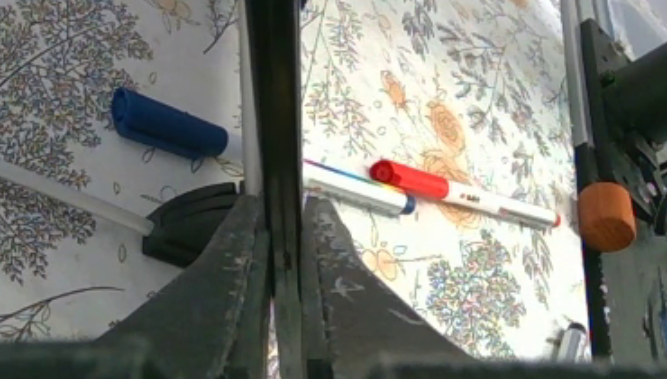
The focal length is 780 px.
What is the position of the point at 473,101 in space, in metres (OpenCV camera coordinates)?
(0.079, -0.050, 0.443)

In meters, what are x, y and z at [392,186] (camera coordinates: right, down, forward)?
(0.025, -0.002, 0.337)

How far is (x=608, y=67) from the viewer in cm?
60.7

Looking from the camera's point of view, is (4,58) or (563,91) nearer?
(4,58)

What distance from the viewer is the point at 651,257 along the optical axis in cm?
51.2

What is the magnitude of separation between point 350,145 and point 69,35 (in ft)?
0.439

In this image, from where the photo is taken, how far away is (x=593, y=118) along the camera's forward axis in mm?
551

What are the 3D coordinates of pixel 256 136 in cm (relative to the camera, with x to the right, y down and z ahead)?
(-1.0, -0.7, 10.4)

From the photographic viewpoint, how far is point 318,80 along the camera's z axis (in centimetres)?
34.3

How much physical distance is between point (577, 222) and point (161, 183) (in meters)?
0.293

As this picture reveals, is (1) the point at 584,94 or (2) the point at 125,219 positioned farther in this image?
(1) the point at 584,94

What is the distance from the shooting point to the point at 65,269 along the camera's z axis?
0.213 metres

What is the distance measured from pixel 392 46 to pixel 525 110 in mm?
124

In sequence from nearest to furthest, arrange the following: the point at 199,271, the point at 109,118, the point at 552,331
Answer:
the point at 199,271 → the point at 109,118 → the point at 552,331

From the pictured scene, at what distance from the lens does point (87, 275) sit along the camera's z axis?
217 mm

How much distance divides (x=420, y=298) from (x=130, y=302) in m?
0.136

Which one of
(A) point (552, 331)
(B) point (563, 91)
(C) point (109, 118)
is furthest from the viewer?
(B) point (563, 91)

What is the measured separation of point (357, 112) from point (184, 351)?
0.282m

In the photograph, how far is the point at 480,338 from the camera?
34.0 centimetres

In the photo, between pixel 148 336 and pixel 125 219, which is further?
pixel 125 219

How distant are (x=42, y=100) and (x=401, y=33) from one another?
0.235 meters

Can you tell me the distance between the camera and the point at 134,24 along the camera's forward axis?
0.900ft

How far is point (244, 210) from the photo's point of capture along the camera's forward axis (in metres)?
0.129
